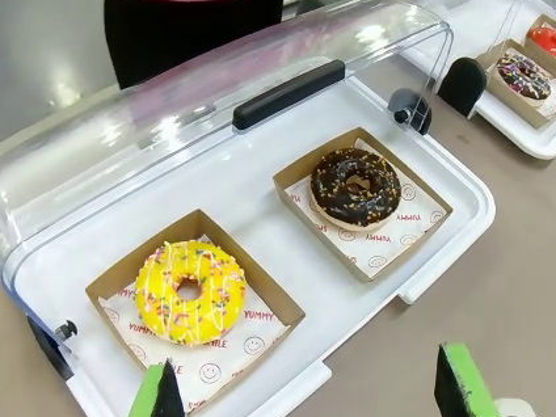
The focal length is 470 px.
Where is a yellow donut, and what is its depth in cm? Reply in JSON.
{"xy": [188, 323], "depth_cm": 37.6}
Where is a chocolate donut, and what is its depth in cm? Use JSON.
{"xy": [354, 186], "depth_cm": 47.8}
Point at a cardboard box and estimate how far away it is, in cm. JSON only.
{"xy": [302, 167], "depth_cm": 48.5}
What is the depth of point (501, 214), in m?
0.525
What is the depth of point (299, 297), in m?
0.432
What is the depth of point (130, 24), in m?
0.618
